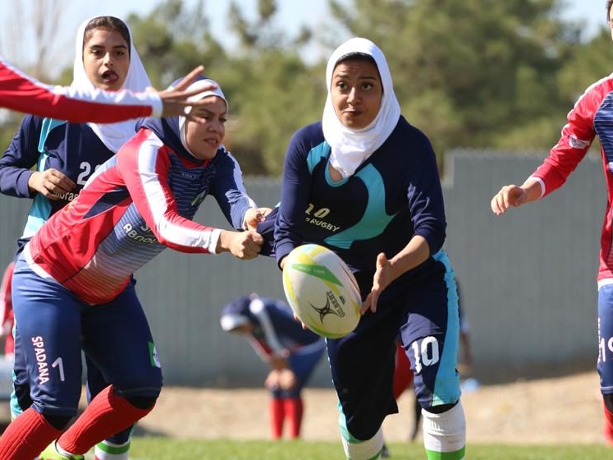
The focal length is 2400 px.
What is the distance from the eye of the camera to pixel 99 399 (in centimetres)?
1334

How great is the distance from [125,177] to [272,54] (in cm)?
6468

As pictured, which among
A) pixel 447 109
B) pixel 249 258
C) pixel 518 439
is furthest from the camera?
pixel 447 109

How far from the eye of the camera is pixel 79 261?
12.9m

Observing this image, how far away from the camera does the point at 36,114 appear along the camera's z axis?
34.1ft

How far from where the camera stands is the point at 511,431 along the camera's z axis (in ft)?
123

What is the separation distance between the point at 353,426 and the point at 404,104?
50.7 m

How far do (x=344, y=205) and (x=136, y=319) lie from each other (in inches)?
59.5

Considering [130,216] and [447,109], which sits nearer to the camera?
[130,216]

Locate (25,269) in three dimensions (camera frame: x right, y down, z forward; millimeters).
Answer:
(-1556, 220, 13230)

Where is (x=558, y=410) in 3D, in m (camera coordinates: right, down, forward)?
(4.02, 2.88, 38.28)

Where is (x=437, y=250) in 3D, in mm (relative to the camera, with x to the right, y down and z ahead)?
(678, 104, 12381)

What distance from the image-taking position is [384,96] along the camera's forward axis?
12.5 metres

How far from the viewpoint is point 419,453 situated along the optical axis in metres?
21.3

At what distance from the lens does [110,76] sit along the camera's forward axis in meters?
14.6

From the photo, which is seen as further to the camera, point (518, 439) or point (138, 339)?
point (518, 439)

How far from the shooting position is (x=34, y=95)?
405 inches

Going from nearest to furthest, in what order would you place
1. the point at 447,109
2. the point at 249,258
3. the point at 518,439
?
1. the point at 249,258
2. the point at 518,439
3. the point at 447,109

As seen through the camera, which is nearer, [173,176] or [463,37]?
[173,176]

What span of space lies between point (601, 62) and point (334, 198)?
163ft

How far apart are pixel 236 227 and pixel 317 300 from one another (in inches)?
55.0

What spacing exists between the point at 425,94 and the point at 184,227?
5254 cm

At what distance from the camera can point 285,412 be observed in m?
30.5
